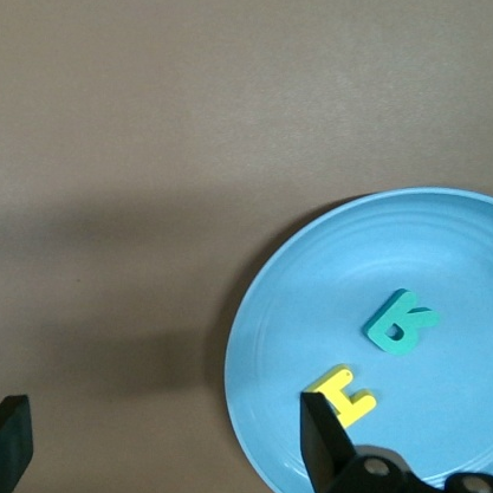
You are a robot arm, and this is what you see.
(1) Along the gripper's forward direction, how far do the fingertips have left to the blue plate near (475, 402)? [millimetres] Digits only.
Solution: 86
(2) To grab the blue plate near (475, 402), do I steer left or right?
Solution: right
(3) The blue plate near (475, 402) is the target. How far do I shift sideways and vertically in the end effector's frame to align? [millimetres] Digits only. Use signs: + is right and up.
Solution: (169, -46)
